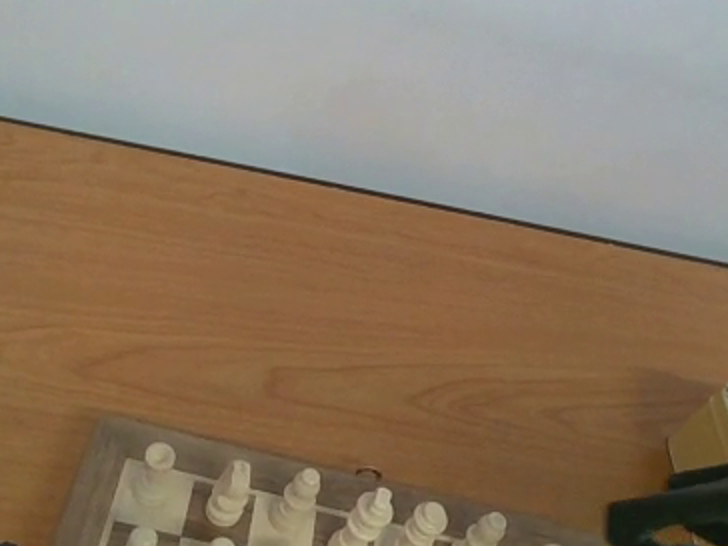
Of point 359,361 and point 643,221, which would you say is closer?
point 359,361

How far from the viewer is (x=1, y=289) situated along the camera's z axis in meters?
0.441

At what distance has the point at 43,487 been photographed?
364mm

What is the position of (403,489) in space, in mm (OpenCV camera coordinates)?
(20, 113, 404)

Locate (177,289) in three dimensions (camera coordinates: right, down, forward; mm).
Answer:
(-117, 10, 486)

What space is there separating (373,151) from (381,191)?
0.141ft

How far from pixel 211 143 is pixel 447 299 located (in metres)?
0.223

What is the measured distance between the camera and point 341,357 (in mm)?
490

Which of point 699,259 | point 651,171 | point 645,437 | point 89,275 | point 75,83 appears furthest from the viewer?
point 699,259

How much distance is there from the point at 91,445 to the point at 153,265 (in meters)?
0.157

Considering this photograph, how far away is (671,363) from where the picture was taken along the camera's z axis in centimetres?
59.5

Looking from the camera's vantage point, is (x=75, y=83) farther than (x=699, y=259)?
No

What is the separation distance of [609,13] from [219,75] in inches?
11.13

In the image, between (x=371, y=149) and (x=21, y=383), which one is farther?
(x=371, y=149)

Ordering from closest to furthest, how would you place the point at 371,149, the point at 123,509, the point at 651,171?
the point at 123,509
the point at 371,149
the point at 651,171

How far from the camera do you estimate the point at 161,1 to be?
53.1 cm

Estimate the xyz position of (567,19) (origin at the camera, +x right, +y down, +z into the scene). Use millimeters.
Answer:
(144, -180, 571)

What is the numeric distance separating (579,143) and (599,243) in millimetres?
89

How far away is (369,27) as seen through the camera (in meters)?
0.561

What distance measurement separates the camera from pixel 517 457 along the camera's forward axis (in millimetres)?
480

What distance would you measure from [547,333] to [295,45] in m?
0.275

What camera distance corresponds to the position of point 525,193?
0.683 meters

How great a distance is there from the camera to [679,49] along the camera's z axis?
598 millimetres
